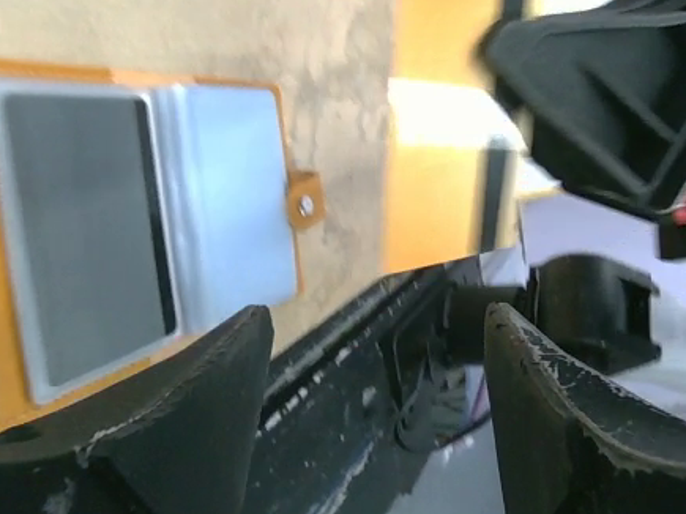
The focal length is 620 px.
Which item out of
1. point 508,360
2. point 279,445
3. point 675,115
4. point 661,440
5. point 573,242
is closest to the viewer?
point 661,440

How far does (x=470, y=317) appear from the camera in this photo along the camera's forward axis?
0.446m

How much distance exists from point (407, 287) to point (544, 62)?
0.891 feet

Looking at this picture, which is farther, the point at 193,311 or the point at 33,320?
the point at 193,311

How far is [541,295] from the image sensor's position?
413mm

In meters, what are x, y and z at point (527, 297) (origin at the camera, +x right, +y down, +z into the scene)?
(0.132, 0.029, 0.430)

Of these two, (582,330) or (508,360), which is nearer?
(508,360)

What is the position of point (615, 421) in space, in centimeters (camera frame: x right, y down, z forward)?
(3.4, 2.1, 7.5)

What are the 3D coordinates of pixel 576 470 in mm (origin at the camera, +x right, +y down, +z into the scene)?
(27, 25, 71)

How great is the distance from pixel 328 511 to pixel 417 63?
249 mm

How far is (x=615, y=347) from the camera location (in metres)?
0.378

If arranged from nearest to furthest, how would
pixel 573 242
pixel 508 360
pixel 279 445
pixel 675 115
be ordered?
pixel 508 360, pixel 675 115, pixel 279 445, pixel 573 242

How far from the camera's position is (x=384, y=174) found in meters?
0.408

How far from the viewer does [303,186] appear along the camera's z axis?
0.960ft

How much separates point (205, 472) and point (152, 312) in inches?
5.13

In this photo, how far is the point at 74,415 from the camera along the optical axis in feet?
0.281

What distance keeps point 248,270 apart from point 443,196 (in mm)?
110

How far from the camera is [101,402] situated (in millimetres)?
91

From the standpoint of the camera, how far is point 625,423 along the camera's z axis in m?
0.074

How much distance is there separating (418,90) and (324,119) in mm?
181

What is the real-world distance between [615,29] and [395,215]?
0.302 feet

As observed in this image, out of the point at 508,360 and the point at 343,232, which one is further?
the point at 343,232

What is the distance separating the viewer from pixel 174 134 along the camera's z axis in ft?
0.753
